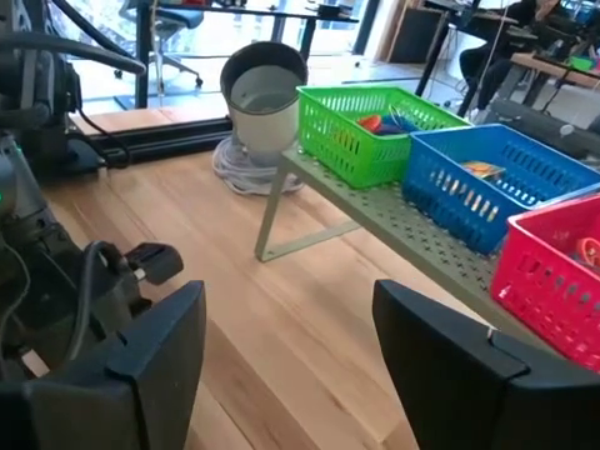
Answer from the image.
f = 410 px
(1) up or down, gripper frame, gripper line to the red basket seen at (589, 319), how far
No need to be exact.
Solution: down by 7 cm
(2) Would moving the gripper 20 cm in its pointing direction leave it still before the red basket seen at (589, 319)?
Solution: nope
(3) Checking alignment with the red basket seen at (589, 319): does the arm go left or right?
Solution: right
